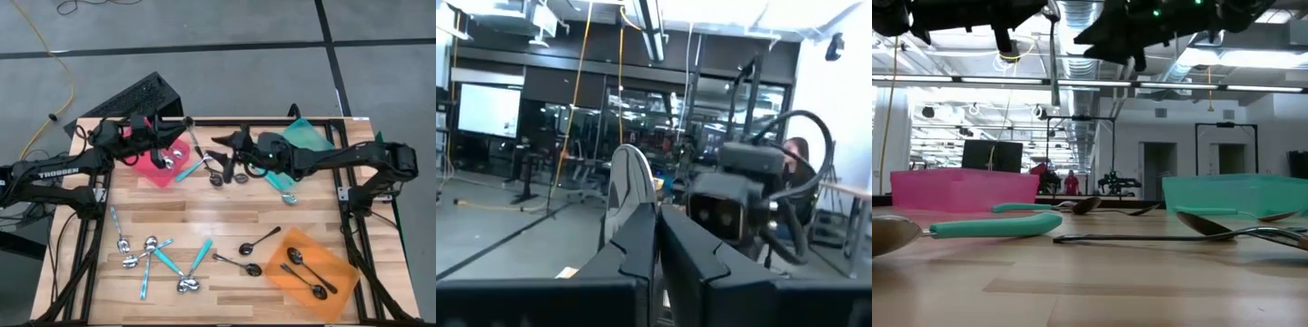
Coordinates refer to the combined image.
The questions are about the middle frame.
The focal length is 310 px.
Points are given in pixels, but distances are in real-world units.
Measure how far the spot at pixel [482, 28] and the spot at pixel [477, 142] are from each other. distance from the spot at pixel [482, 28] to the spot at pixel [477, 142] is roughly 185 cm
Say the depth of the spot at pixel [477, 142]. Looking through the camera, the spot at pixel [477, 142] is about 490 cm away.
I need to know if the spot at pixel [600, 177] is closer than 1100 cm to the camera. True or false? True.
